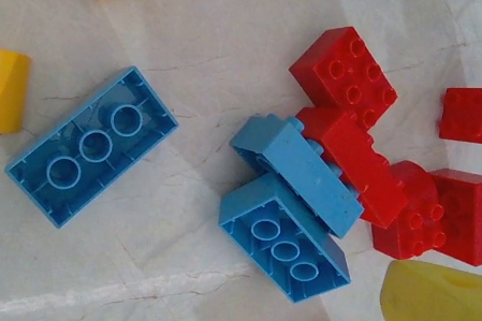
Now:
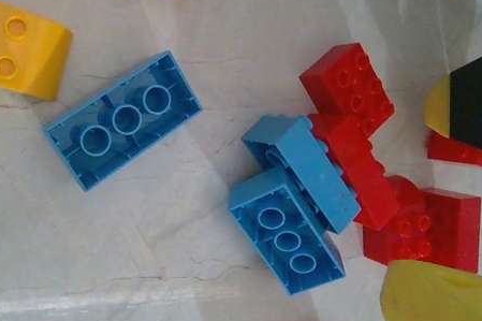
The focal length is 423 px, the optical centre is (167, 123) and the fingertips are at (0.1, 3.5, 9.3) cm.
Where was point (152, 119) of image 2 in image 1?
[125, 141]
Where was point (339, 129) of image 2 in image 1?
[334, 127]
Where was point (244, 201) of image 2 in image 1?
[234, 215]
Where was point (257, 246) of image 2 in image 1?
[254, 258]
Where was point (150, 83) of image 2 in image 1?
[119, 102]
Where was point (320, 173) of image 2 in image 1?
[315, 177]
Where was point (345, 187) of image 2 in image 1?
[344, 188]
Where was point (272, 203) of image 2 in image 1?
[264, 215]
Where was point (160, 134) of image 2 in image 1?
[134, 157]
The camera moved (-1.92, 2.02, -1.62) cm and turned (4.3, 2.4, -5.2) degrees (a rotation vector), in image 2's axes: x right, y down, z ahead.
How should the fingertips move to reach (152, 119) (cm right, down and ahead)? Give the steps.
Same point in image 1: (125, 141)
Lens distortion: small
Corrected for the turn = (125, 141) rotated by (-4.3, -2.4, 5.2) degrees = (104, 168)
Shift in y = 168 - 119 = 49 px
Pixels from centre = 168 - 123 = 45 px
Depth = (focal length · move down - pixels from centre · move ahead) / shift = (423 · 2.02 - 45 · (-1.62)) / 49 = (854.46 - (-72.9)) / 49 = 927.36 / 49 = 18.9 cm
Right of the camera = (x - centre x) · depth / focal length = (152 - 167) · 18.9 / 423 = -0.7 cm
Down from the camera = (y - centre y) · depth / focal length = (119 - 123) · 18.9 / 423 = -0.2 cm
From the fingertips = (right, down, depth) - fingertips = (-0.7, -0.2, 18.9) - (0.1, 3.5, 9.3) = (-0.8, -3.7, 9.6) cm
Between the fingers? no
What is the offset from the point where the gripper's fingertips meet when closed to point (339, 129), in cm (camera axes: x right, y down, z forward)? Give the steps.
Same point in image 1: (334, 127)
Lens distortion: small
Corrected for the turn = (334, 127) rotated by (-4.3, -2.4, 5.2) degrees = (312, 173)
Shift in y = 173 - 129 = 44 px
Pixels from centre = 173 - 123 = 50 px
Depth = (focal length · move down - pixels from centre · move ahead) / shift = (423 · 2.02 - 50 · (-1.62)) / 44 = (854.46 - (-81)) / 44 = 935.46 / 44 = 21.3 cm
Right of the camera = (x - centre x) · depth / focal length = (339 - 167) · 21.3 / 423 = 8.7 cm
Down from the camera = (y - centre y) · depth / focal length = (129 - 123) · 21.3 / 423 = 0.3 cm
From the fingertips = (right, down, depth) - fingertips = (8.7, 0.3, 21.3) - (0.1, 3.5, 9.3) = (8.6, -3.2, 12.0) cm
Between the fingers? no
